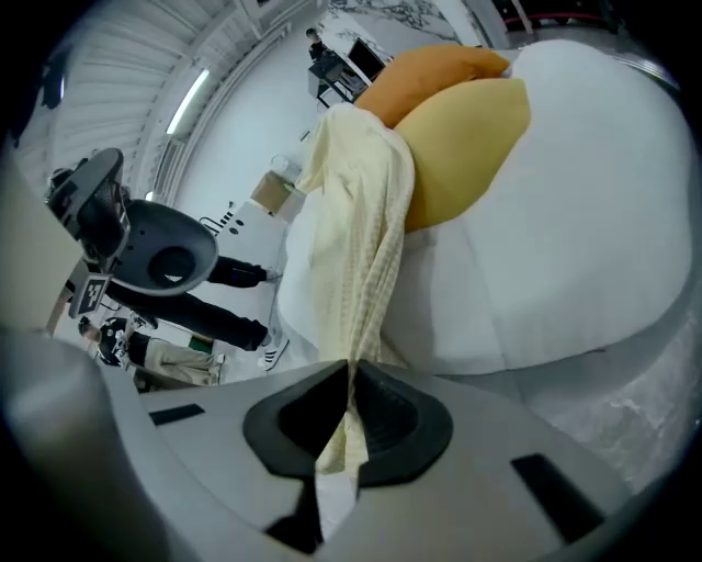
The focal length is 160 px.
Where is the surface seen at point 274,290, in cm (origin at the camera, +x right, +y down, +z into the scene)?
(-54.3, 8.8, 108.6)

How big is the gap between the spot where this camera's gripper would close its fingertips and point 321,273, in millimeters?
133

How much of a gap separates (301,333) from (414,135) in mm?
315

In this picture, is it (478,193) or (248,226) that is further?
(248,226)

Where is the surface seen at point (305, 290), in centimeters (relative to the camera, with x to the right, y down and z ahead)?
(-7.6, 2.0, 25.8)

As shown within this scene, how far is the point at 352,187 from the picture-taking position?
24.3 centimetres

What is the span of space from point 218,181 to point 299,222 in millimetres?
4599

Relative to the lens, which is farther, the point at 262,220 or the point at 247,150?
the point at 247,150

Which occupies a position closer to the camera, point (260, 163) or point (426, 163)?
point (426, 163)

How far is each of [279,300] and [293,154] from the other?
166.84 inches

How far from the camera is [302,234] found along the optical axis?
0.386m

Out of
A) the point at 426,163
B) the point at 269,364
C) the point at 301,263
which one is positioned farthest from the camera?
the point at 269,364

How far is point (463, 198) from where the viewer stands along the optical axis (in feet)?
0.415

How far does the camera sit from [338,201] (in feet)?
0.838

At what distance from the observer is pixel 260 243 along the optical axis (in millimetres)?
1712

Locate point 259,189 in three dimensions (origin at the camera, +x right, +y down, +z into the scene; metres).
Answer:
(-1.937, -1.840, 2.921)

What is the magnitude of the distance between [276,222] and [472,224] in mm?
2501

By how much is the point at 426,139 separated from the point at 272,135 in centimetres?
439.1

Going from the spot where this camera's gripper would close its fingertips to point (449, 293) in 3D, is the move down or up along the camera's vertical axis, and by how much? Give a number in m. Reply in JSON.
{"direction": "up", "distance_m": 0.040}

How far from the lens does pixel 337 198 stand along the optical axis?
26.2 cm

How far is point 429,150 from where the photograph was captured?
0.444 feet

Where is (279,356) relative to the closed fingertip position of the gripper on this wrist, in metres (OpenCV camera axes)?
(-0.331, 0.308, 0.573)

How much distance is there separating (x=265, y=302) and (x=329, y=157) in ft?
3.554

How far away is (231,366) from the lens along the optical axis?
1232 millimetres

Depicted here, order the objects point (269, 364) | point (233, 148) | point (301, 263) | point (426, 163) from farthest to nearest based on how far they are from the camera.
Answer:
point (233, 148)
point (269, 364)
point (301, 263)
point (426, 163)

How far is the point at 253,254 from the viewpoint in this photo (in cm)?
154.7

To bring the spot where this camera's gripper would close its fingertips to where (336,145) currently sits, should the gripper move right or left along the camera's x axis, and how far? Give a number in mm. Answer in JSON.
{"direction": "left", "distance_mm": 31}
